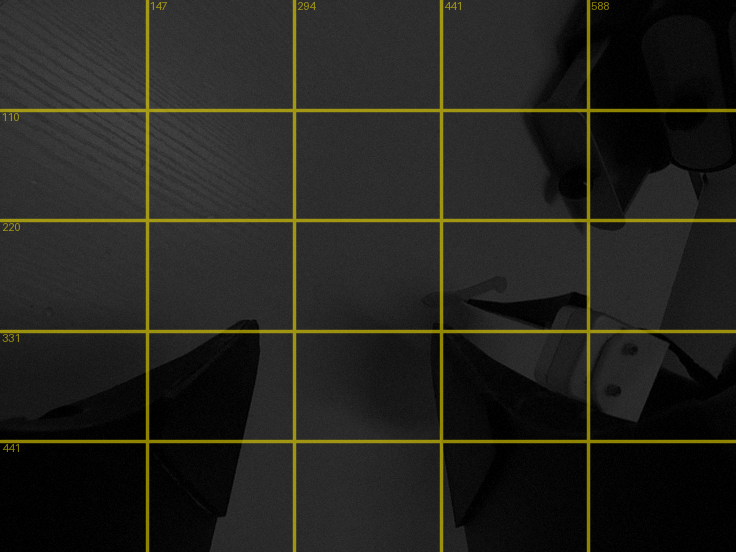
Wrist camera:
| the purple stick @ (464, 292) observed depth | 38.2 cm |
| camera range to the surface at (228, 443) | 11.8 cm |
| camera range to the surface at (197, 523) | 9.6 cm |
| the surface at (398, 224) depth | 32.5 cm |
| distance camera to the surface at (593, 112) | 45.8 cm |
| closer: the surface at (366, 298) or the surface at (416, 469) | the surface at (366, 298) |
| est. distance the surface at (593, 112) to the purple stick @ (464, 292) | 24.9 cm |
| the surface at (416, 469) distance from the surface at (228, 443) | 29.8 cm |
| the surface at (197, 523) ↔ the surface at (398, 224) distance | 25.4 cm |
